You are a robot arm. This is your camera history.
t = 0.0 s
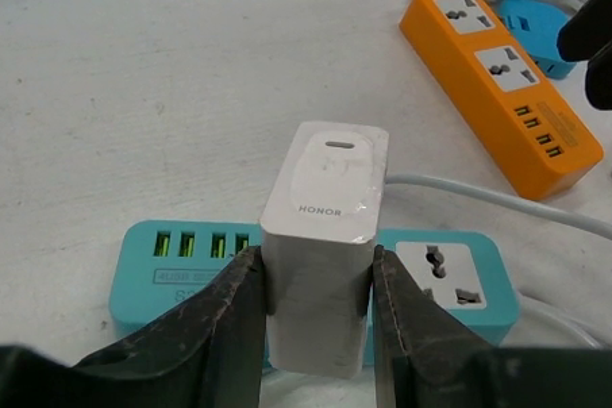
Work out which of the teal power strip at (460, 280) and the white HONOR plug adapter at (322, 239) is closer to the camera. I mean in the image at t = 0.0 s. the white HONOR plug adapter
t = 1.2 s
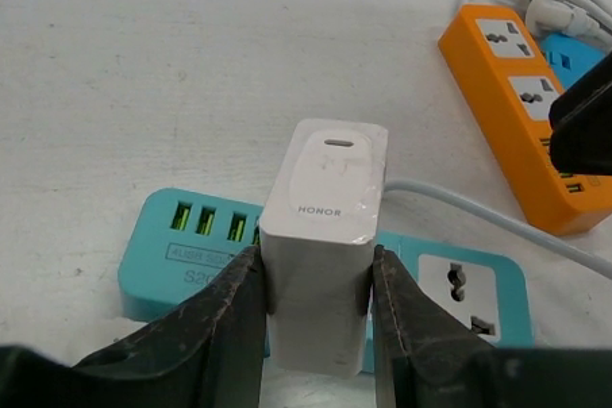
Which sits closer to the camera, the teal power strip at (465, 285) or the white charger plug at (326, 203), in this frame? the white charger plug
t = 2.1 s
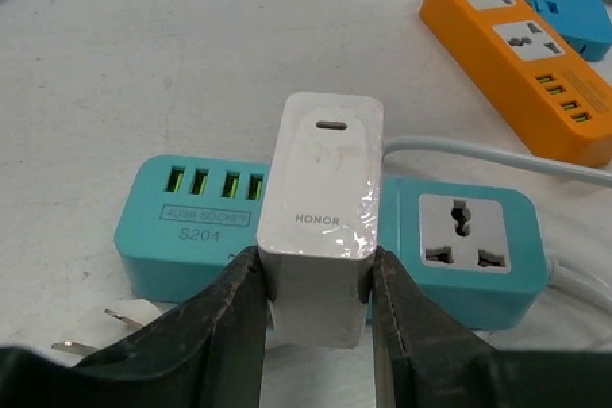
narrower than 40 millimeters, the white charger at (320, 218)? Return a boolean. true
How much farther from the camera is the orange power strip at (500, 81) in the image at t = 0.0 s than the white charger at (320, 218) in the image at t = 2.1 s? 194 millimeters
